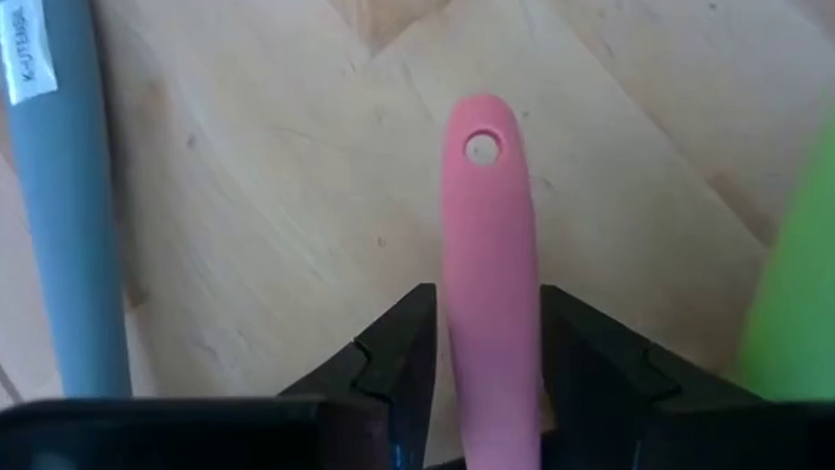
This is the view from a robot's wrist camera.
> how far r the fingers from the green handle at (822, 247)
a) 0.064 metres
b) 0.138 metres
a) 0.064 metres
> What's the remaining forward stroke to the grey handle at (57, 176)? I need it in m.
0.012 metres
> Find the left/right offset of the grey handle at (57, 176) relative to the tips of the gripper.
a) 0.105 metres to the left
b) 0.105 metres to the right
a) 0.105 metres to the left
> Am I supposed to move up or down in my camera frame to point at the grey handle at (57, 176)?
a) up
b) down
a) up
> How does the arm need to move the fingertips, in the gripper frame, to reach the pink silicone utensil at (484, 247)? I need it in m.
0.003 metres to the left, 0.019 metres up and 0.012 metres back
